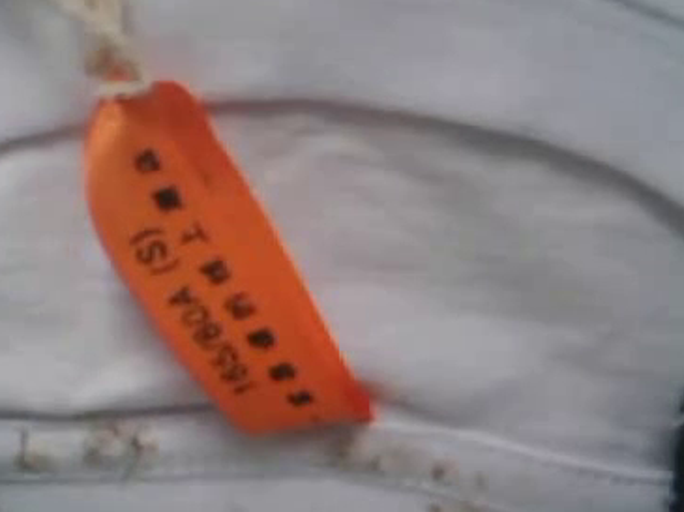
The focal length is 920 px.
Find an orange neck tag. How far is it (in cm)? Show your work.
Position in the image: (190, 240)
Endpoints: (146, 312), (276, 237)
Span in the image = √((276 − 146)² + (312 − 237)²) = 150 px
Actual span ≈ 1.7 cm
Distance = focal length × actual span ÷ span in the image = 920 × 1.7 ÷ 150 = 10.4 cm
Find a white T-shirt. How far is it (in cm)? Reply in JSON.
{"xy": [553, 77], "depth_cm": 10.1}
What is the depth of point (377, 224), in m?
0.11
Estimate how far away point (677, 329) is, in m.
0.12
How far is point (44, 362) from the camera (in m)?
0.11
